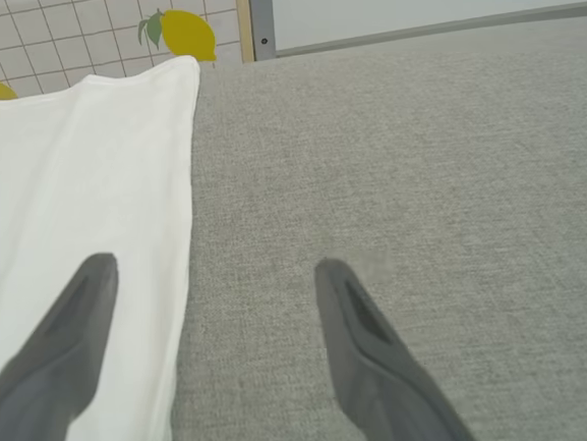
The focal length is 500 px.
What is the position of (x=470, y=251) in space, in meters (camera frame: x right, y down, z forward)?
(0.059, 0.011, 0.184)

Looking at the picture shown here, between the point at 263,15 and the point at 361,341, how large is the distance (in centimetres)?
95.9

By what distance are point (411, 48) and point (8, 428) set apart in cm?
33.3

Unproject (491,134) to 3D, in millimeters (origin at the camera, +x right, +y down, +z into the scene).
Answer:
(86, -37, 240)

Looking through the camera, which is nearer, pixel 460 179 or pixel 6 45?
pixel 460 179

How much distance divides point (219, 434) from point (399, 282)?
0.251 ft

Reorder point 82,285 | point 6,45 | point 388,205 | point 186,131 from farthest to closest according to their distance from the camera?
point 6,45 > point 186,131 > point 388,205 > point 82,285

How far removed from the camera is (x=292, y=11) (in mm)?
976

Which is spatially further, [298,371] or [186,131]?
[186,131]

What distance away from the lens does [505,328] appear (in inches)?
6.34

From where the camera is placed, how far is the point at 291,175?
8.64 inches

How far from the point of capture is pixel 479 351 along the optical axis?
155mm

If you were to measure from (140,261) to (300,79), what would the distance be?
0.17 meters

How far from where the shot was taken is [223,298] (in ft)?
0.55

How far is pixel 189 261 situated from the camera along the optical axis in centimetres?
18.1

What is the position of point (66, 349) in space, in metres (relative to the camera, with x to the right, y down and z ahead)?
(-0.036, 0.021, 0.075)

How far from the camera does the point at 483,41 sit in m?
0.34

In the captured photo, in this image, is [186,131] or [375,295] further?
[186,131]

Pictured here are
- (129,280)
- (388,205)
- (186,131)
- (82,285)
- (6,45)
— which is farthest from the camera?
(6,45)

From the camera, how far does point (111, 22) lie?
747 millimetres

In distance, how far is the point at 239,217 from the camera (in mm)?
200

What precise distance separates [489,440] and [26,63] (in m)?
0.85

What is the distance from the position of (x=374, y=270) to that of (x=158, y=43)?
0.72m
